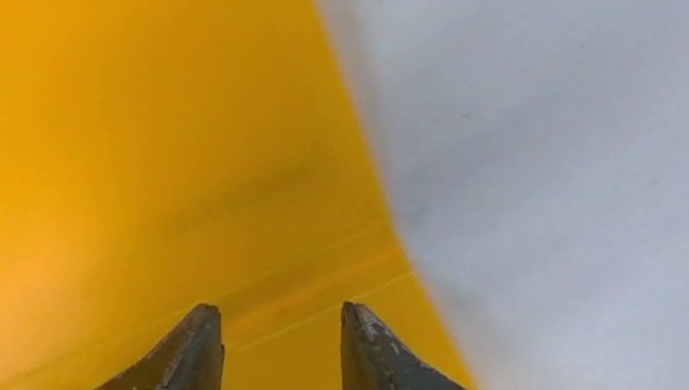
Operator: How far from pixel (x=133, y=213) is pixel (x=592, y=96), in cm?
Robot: 15.2
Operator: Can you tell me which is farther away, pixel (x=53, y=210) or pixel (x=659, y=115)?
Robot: pixel (x=659, y=115)
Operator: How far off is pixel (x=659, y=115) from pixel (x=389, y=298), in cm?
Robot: 11.2
